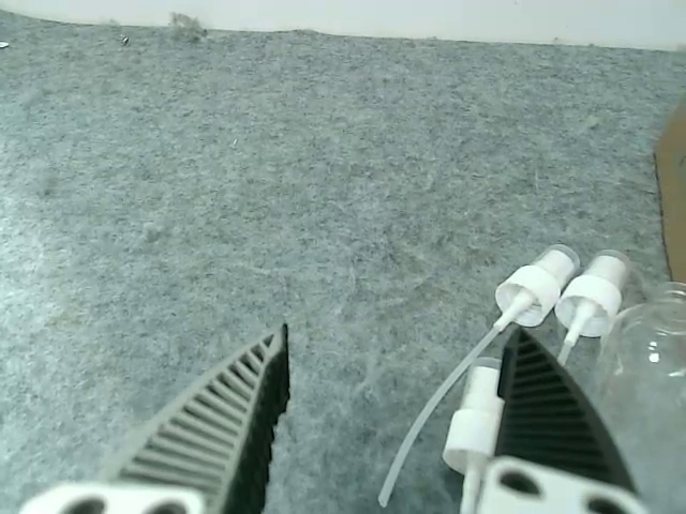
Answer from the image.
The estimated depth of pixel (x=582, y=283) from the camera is 17.4 centimetres.
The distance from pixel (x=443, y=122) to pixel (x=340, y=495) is 19.7 centimetres.
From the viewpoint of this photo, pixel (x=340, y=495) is 16.0 centimetres away.
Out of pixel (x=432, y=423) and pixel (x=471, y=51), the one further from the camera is pixel (x=471, y=51).
